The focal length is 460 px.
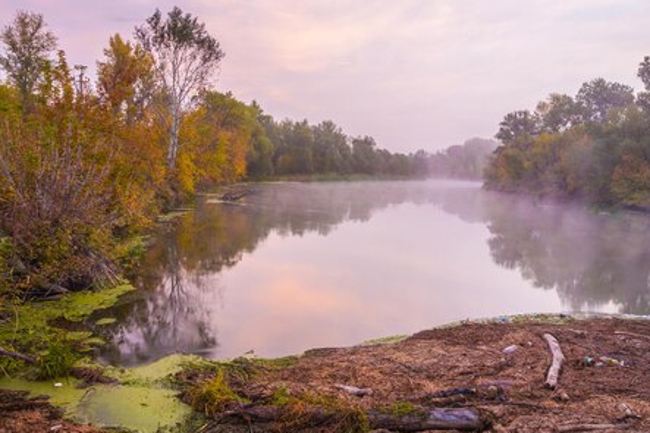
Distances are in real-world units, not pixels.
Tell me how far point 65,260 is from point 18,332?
2753 mm

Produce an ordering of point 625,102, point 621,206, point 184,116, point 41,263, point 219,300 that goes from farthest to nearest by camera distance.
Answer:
point 625,102, point 621,206, point 184,116, point 219,300, point 41,263

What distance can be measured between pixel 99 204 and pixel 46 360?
681 centimetres

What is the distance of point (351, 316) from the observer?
406 inches

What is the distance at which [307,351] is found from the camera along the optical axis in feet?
26.5

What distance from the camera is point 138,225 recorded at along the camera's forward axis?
15252 mm

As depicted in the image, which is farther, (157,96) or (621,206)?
(621,206)

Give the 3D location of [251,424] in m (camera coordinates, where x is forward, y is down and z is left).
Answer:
(4.94, 2.27, 0.80)

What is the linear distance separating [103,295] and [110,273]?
1.09 m

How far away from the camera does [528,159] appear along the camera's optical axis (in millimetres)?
59482

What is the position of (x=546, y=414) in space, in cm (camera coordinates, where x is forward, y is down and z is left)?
(535, 231, -257)

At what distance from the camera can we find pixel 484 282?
14.2 metres

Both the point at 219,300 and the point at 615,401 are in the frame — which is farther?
the point at 219,300

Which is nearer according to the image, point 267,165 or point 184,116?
point 184,116

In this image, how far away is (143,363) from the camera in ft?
23.8

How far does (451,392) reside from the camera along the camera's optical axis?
5809 mm

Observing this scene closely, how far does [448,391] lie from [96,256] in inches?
340

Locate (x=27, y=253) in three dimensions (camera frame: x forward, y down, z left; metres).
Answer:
(9.32, 0.76, 6.12)

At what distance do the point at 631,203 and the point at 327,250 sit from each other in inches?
1287

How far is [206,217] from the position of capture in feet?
80.3

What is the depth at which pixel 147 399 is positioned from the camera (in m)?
5.59

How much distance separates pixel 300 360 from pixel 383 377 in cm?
169

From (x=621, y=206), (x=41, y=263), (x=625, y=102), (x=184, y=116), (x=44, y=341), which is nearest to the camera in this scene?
(x=44, y=341)
